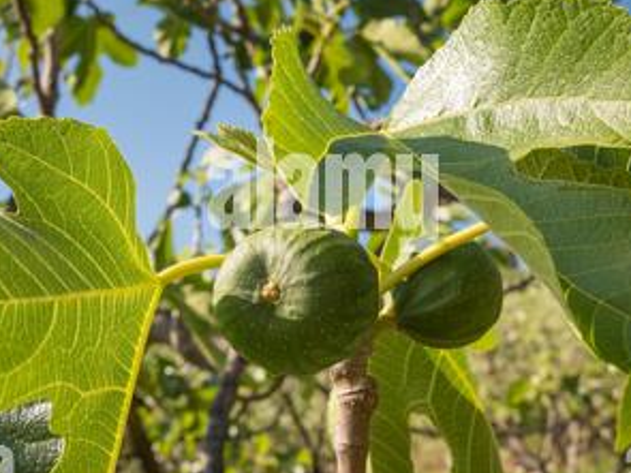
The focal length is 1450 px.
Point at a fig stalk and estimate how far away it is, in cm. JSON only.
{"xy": [354, 426], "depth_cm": 39.3}
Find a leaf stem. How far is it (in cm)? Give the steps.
Position in the image: (433, 253)
Endpoints: (381, 285), (484, 223)
Span in pixels = √((484 − 381)² + (285 − 223)²) = 120 px
Physical span ≈ 3.3 cm
Distance = focal length × physical span ÷ span in pixels = 1450 × 3.3 ÷ 120 = 39.9 cm
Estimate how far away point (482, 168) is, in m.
0.339
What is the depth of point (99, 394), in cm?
39.0
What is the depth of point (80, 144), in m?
0.386
